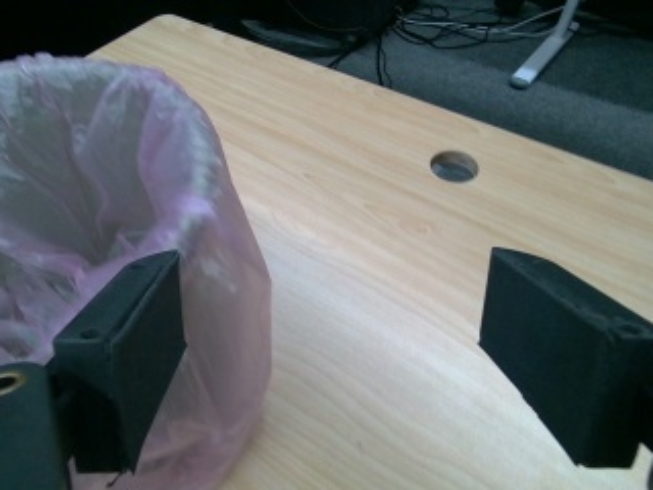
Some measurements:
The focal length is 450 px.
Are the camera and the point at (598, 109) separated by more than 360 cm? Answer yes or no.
no
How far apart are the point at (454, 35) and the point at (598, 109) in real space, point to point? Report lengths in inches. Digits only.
26.0
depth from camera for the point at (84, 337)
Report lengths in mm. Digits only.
65
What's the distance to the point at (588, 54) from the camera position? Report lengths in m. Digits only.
1.805
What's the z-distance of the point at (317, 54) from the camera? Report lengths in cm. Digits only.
181.5
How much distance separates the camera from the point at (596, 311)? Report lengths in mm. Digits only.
75
